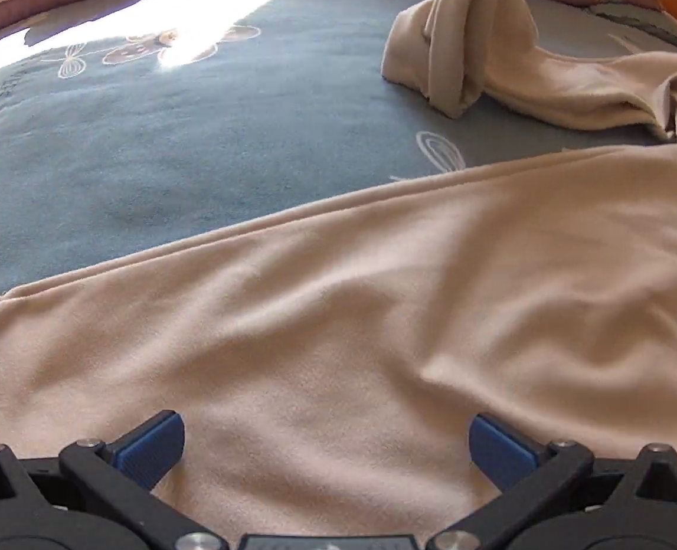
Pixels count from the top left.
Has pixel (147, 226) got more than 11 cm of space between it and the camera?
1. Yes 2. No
1.
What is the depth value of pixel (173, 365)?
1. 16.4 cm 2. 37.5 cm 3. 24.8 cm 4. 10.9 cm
1.
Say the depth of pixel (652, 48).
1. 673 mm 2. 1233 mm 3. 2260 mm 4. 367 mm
1.
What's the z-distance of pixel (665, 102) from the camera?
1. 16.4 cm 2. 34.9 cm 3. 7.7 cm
2.
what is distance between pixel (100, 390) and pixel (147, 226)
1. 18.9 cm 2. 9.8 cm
2.
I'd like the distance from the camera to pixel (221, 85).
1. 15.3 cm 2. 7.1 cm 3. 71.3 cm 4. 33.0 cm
4.
